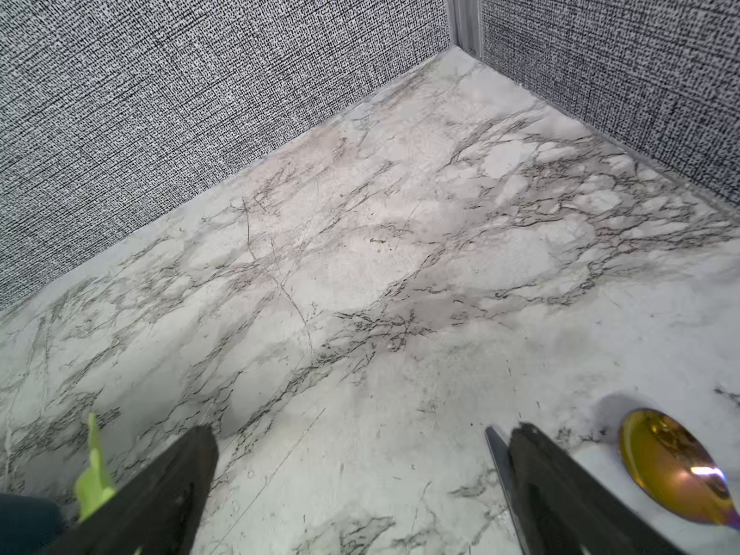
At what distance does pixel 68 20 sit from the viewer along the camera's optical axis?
357mm

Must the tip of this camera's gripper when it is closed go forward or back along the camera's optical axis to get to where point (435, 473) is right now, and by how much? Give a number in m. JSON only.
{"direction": "forward", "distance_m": 0.117}

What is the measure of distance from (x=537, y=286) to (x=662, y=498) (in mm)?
134

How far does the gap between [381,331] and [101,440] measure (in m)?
0.32

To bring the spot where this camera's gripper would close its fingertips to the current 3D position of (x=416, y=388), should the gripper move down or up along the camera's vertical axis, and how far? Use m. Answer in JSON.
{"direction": "down", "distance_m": 0.032}

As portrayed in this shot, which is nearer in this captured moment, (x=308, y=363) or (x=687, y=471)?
(x=687, y=471)

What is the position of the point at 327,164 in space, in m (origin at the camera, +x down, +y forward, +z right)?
(-0.154, 0.448, -0.063)

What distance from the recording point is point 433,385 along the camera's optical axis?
243 mm

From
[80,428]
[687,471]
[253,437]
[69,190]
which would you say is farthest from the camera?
[69,190]

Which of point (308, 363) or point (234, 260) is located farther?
point (234, 260)

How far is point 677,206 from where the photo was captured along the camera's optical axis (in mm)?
249

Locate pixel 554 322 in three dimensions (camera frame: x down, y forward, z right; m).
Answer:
(0.031, 0.237, 0.137)

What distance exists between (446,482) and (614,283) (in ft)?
0.60

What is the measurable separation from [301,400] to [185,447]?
0.20 meters

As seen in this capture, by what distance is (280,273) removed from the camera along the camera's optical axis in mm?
364

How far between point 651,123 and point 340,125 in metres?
0.38

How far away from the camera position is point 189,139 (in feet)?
1.58

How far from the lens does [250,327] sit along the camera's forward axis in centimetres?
33.7

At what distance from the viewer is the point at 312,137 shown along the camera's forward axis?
19.81 inches

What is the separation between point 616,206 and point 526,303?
0.11m

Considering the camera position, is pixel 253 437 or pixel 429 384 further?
pixel 253 437

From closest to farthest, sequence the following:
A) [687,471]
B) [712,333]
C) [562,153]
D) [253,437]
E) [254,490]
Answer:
[687,471] < [712,333] < [254,490] < [253,437] < [562,153]

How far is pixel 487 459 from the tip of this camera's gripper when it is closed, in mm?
150

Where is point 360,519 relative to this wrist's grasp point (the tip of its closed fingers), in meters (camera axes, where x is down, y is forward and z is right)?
(0.104, 0.118, -0.004)

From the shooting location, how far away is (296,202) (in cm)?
42.7

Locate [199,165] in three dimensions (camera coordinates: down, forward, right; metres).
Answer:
(-0.177, 0.513, -0.289)

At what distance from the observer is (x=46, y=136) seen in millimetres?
422
